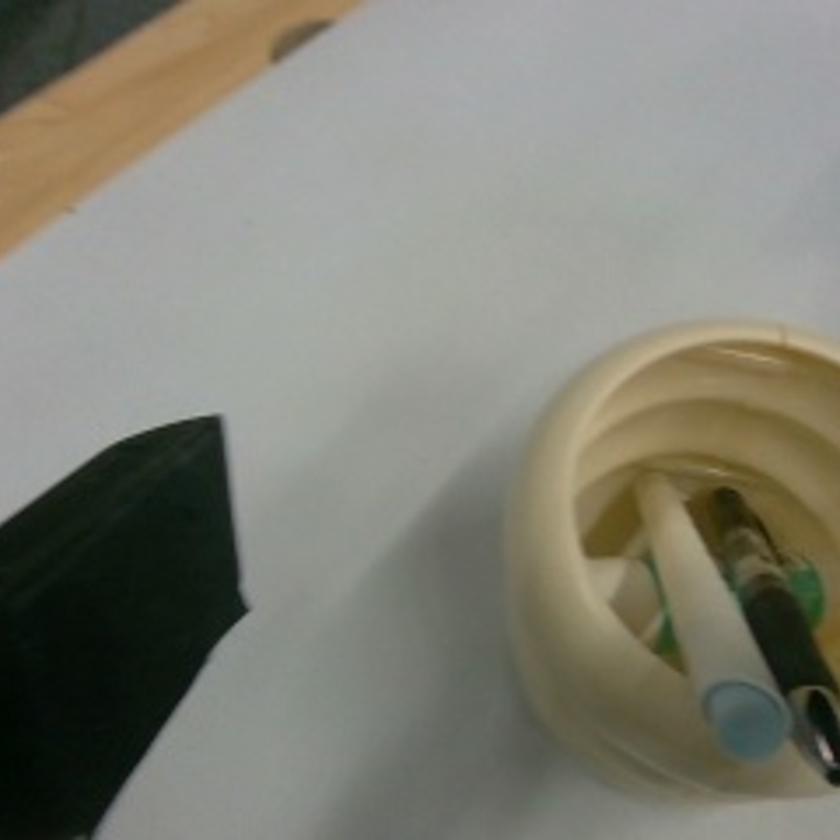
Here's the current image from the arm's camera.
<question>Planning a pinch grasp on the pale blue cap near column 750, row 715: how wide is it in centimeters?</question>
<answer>About 1.2 cm.</answer>
